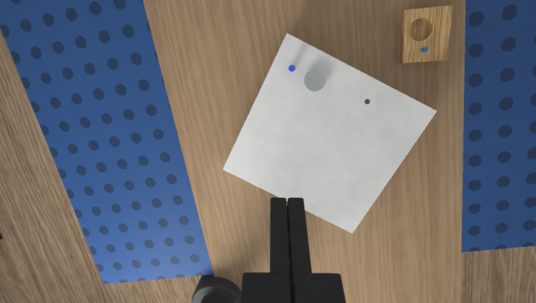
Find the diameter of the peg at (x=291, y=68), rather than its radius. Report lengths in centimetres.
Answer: 0.7
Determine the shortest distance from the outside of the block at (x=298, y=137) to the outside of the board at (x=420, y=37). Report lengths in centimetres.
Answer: 3.4
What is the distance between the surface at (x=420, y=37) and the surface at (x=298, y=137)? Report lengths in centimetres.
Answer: 20.0
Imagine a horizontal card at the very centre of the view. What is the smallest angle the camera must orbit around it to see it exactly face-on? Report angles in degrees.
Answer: 17
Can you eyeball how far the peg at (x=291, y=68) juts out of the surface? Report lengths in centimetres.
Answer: 3.9
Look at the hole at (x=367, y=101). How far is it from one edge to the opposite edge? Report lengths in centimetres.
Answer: 0.7
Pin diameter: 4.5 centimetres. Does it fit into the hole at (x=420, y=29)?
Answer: no
